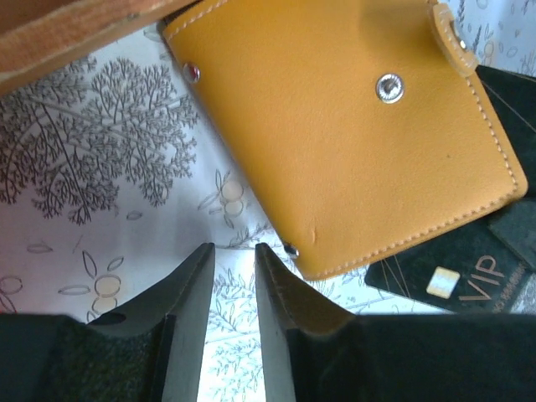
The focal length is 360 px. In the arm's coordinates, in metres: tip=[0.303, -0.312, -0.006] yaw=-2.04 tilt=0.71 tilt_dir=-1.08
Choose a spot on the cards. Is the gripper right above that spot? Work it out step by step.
Cards: at (459, 280)
Where the gripper would land: (226, 244)
Gap right in the picture: about 0.067 m
Gap up in the picture: about -0.003 m
Picture right, in the arm's axes = (cos(yaw), sin(yaw)) = (cos(-2.04), sin(-2.04)) = (-0.452, -0.892)
Picture up, in the arm's axes = (-sin(yaw), cos(yaw)) = (0.892, -0.452)
Move = gap right * picture right + gap up * picture up = 0.067 * (-0.452, -0.892) + (-0.003) * (0.892, -0.452) = (-0.033, -0.058) m
New position = tip + move = (0.303, -0.312) + (-0.033, -0.058) = (0.270, -0.370) m
Distance to move = sqrt((-0.033)^2 + (-0.058)^2) = 0.067 m
Lined up (within 0.02 m)? 0.067 >= 0.02, so no
